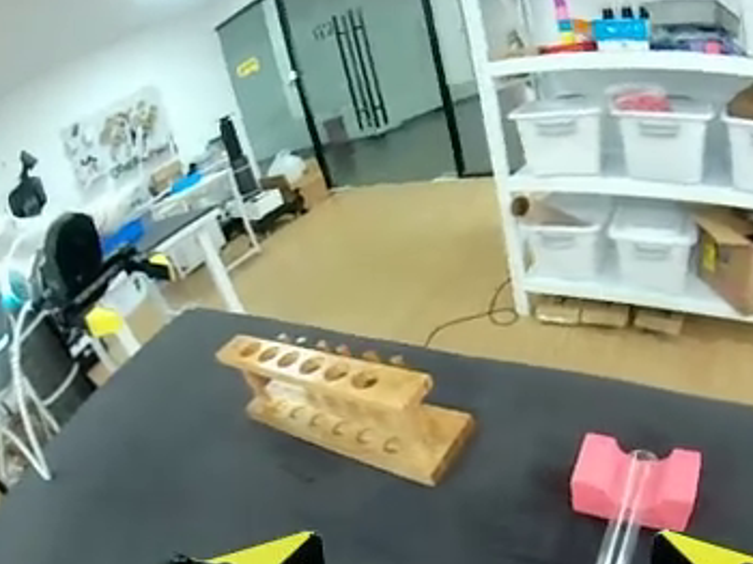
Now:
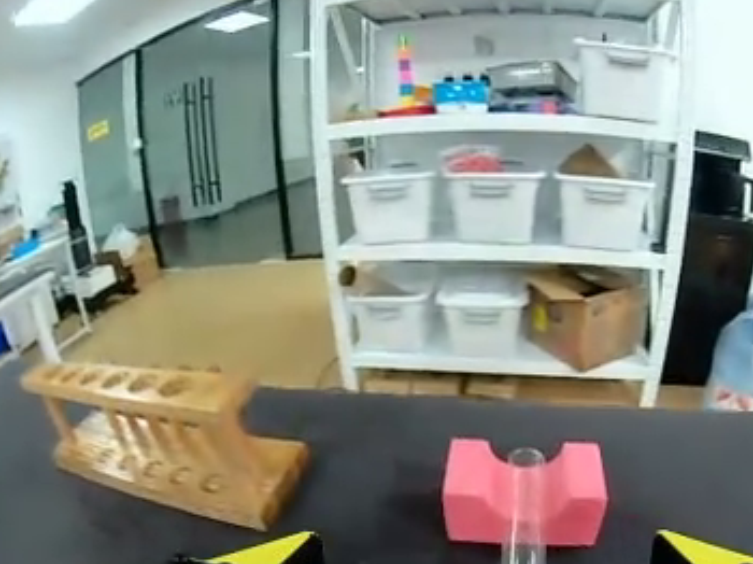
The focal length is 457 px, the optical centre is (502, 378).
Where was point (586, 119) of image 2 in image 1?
[749, 61]
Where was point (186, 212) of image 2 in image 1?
[351, 133]
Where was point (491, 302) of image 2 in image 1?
[661, 238]
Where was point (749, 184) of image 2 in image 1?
out of view
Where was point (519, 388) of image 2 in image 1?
[685, 324]
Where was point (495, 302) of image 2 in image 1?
[665, 238]
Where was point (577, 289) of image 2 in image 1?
[745, 232]
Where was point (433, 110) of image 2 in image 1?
[594, 47]
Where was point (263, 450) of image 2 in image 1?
[435, 421]
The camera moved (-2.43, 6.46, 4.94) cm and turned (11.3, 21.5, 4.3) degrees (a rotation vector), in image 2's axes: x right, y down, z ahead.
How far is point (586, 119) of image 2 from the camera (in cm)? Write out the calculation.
Same point in image 1: (749, 61)
Lens distortion: too large to triangulate
Depth ≈ 115.7 cm
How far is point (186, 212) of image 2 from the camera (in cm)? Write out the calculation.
Same point in image 1: (351, 133)
Lens distortion: too large to triangulate
Depth ≈ 313.3 cm
